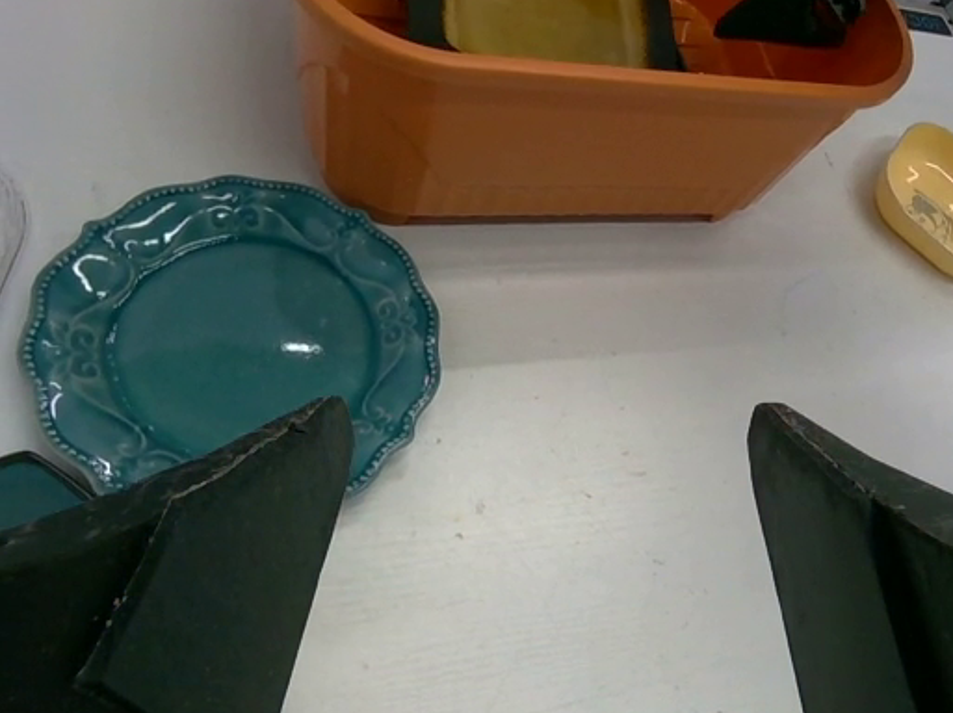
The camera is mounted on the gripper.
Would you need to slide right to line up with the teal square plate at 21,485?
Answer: Nope.
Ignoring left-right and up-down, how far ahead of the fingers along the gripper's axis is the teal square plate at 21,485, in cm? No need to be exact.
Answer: 7 centimeters in the pointing direction.
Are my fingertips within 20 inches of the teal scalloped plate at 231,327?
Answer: Yep.
